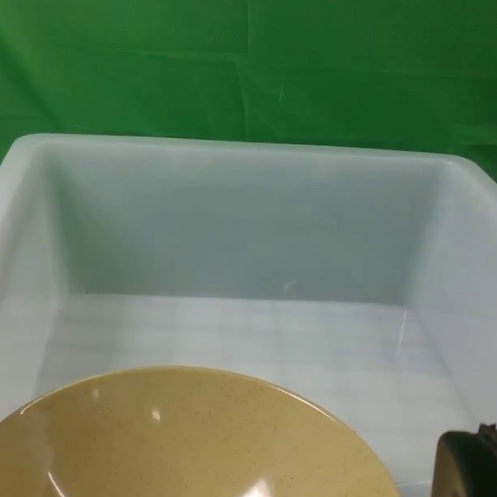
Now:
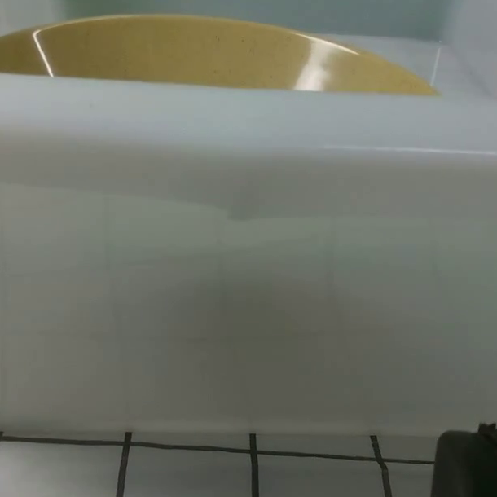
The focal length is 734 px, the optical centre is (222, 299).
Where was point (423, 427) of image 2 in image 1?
out of view
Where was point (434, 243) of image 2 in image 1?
out of view
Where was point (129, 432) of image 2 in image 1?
out of view
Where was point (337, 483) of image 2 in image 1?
out of view
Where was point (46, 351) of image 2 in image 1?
out of view
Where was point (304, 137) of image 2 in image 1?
out of view
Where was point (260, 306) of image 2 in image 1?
out of view
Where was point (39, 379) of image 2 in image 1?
out of view
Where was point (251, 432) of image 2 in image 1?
out of view
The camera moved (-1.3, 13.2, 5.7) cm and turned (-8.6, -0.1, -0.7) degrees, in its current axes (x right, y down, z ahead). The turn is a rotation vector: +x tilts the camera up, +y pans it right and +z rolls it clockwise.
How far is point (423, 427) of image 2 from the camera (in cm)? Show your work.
Match in image 1: out of view, so can't triangulate
Estimated depth ≈ 28.5 cm
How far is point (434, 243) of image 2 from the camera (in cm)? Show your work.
Match in image 1: out of view, so can't triangulate
Estimated depth ≈ 20.9 cm
